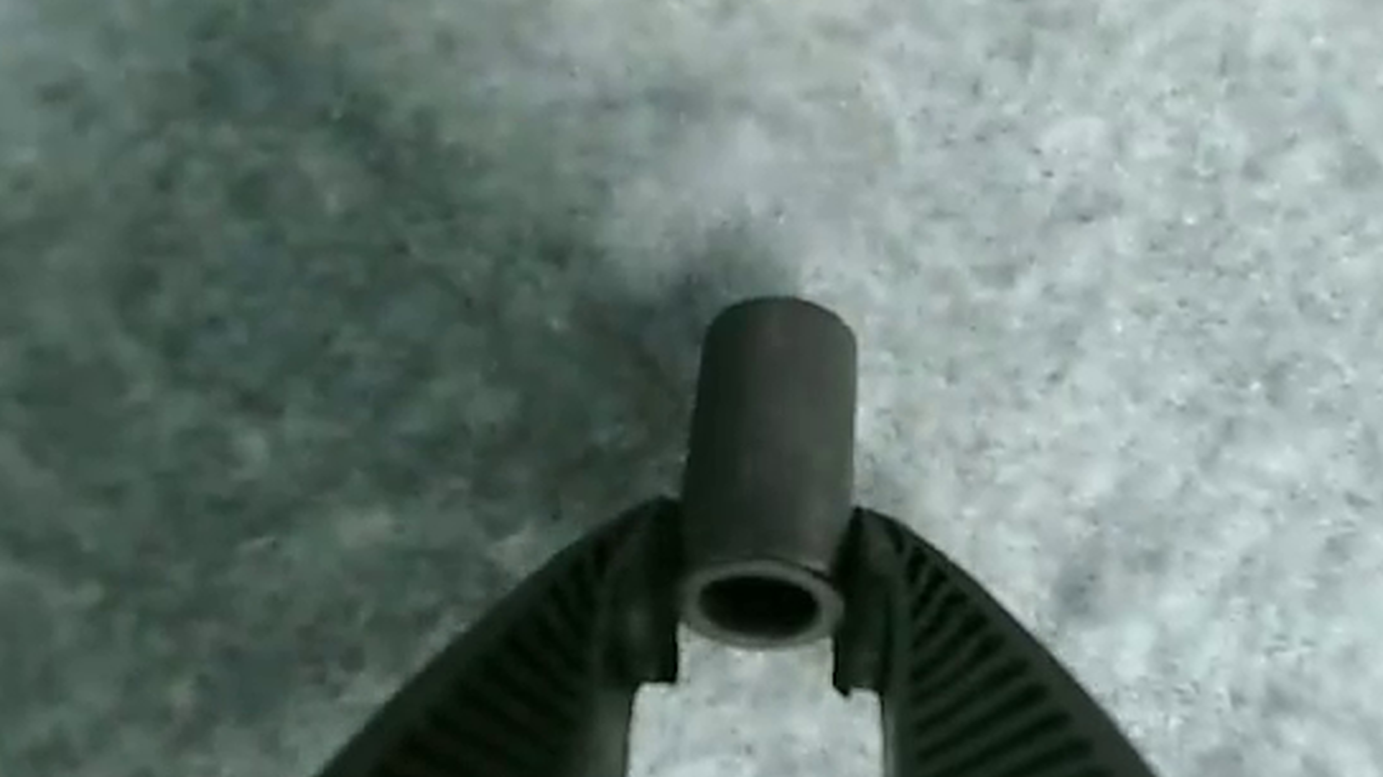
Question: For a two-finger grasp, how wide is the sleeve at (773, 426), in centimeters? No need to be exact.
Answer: 2

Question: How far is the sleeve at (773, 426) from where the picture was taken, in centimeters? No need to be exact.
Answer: 12

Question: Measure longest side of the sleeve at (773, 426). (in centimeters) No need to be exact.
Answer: 4

